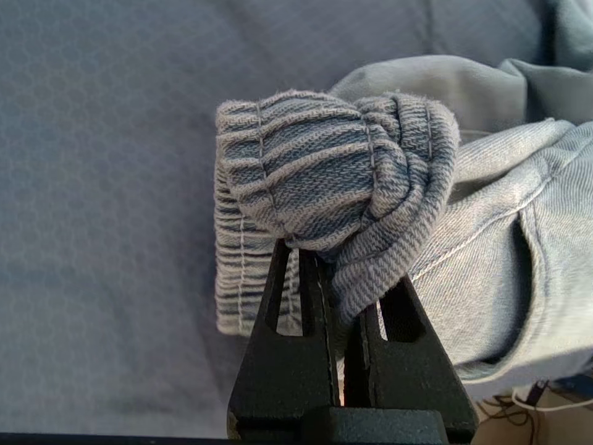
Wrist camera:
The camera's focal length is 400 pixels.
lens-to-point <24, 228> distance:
17.8 cm
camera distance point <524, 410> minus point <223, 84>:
108.1 cm
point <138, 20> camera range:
17.7 cm
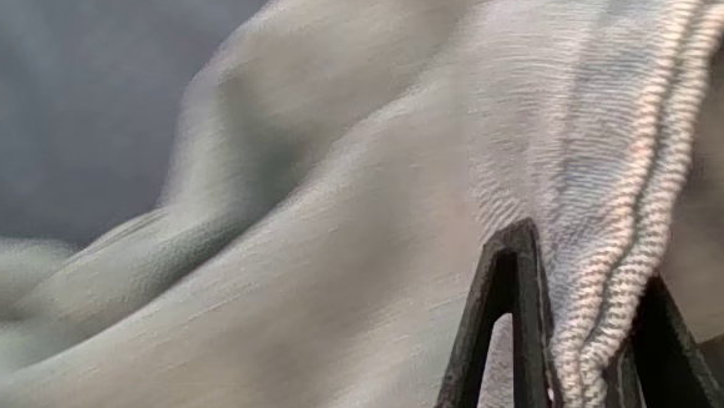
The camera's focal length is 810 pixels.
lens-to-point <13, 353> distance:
20.3 cm
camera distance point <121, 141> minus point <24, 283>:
4.5 cm
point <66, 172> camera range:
26.4 cm
